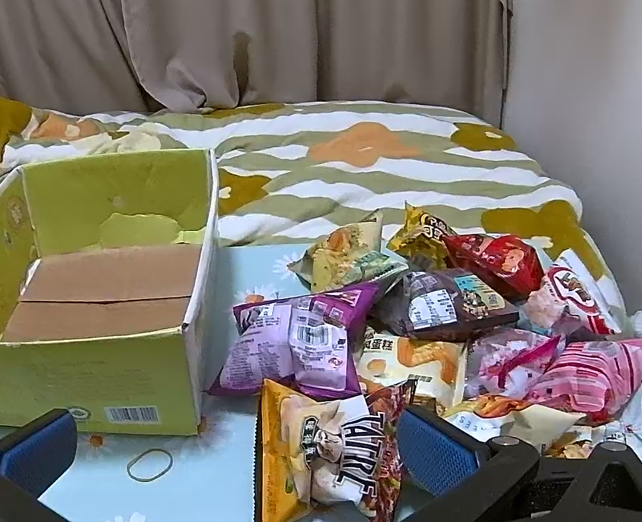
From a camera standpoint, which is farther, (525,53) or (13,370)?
(525,53)

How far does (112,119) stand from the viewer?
1.441 metres

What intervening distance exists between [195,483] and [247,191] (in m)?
0.775

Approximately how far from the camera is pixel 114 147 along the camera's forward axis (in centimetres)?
117.9

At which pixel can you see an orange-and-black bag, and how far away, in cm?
(326, 456), 31.0 cm

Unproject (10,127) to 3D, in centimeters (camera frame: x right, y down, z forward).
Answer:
(-82.1, -38.5, 112.5)

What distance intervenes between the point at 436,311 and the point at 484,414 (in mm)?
120

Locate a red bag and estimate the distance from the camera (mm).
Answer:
[492,262], 480 mm

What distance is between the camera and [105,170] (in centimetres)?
54.3

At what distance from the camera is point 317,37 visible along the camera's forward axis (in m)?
1.530

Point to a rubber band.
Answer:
(149, 464)

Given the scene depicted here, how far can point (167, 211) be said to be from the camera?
1.894ft

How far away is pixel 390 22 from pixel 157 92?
769 mm

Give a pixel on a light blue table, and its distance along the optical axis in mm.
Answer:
(205, 515), 334 mm

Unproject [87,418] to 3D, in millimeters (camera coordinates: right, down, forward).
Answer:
(-186, 127, 356)

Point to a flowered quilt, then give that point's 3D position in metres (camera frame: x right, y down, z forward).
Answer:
[352, 155], at (0.079, -0.255, 1.195)

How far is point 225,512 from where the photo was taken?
0.339 m

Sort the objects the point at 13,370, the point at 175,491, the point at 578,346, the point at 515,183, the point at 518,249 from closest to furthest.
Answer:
the point at 13,370 < the point at 175,491 < the point at 578,346 < the point at 518,249 < the point at 515,183

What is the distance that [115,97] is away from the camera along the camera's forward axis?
4.958 feet

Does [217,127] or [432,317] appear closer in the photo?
[432,317]

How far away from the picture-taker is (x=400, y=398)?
1.162ft

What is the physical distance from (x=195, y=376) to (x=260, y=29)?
1.301 metres

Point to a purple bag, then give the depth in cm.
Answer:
[299, 342], 40.1 cm
